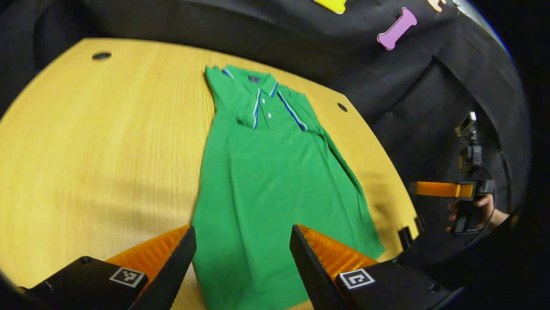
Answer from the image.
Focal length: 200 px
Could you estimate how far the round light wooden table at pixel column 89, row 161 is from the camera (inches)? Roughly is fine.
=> 6
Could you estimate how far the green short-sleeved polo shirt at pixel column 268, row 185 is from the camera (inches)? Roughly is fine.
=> 10
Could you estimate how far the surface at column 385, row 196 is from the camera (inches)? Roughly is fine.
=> 17
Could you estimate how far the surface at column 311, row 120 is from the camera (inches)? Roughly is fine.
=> 18
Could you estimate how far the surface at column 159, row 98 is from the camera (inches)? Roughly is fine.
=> 11
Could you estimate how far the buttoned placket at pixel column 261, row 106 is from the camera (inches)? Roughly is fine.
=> 15
